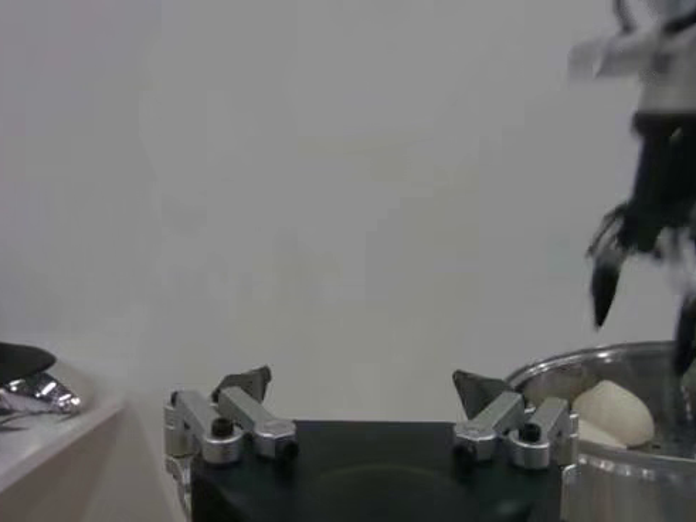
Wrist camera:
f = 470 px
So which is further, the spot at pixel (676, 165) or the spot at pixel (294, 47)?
The spot at pixel (294, 47).
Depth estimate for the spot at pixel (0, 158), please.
About 68.4 cm.
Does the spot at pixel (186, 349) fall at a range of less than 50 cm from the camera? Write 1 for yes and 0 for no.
0
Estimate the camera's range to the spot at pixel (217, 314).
About 67.4 cm.
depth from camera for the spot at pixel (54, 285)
About 68.7 cm.
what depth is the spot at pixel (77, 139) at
About 67.4 cm.
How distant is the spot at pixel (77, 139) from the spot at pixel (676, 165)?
About 72.2 cm.
